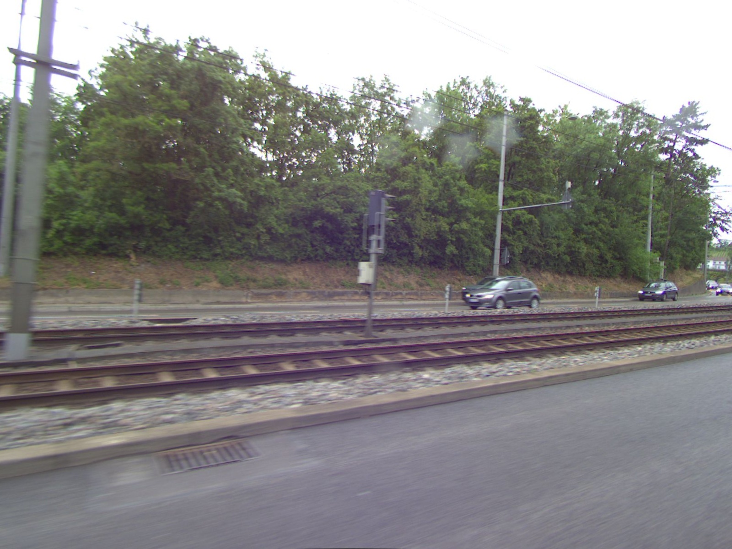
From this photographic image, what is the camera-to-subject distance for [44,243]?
18.8 m

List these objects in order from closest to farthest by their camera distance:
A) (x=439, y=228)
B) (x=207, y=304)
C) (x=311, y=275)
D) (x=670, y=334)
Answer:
(x=670, y=334) < (x=207, y=304) < (x=311, y=275) < (x=439, y=228)

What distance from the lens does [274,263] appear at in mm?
23604

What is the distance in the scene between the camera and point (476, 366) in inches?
285

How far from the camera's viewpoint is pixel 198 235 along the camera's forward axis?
70.8ft

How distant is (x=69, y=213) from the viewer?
63.9 ft

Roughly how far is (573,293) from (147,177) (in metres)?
30.6

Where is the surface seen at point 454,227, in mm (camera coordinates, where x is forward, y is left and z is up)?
(28201, -5456, 2843)

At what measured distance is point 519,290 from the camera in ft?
70.0

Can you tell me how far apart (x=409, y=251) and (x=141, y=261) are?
1530cm

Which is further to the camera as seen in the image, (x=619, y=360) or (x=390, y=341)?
(x=390, y=341)

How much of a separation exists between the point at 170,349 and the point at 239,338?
1.72 meters

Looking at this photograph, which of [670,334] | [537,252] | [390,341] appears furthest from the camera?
[537,252]

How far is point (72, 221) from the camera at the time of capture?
19.0 meters

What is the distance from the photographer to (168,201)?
73.7 feet

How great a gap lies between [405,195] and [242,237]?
9.58 metres

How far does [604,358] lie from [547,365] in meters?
1.50

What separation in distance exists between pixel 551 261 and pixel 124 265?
101 ft

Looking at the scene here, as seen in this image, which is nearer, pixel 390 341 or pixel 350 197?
pixel 390 341

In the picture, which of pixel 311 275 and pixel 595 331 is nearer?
pixel 595 331

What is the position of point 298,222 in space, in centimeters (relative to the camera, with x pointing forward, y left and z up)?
(2441, 368, 273)

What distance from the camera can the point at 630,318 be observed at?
16.6 meters

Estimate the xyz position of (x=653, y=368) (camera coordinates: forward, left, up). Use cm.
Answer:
(807, -506, -159)
